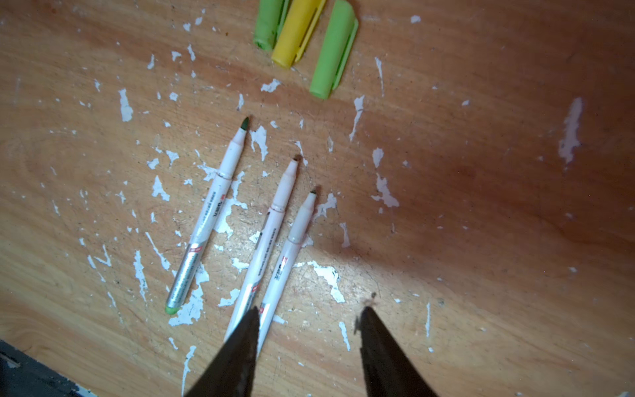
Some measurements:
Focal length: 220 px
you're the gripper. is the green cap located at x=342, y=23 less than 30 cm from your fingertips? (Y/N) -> Y.
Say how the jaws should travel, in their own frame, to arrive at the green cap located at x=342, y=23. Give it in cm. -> Right by 1.8 cm, up by 10.8 cm, forward by 7.2 cm.
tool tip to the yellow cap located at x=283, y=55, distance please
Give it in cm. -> 12.1 cm.
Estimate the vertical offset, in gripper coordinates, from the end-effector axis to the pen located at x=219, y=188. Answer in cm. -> Up by 2.9 cm.
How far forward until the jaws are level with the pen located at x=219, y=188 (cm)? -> 6.0 cm.
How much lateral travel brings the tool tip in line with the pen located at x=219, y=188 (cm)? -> Left by 5.3 cm.
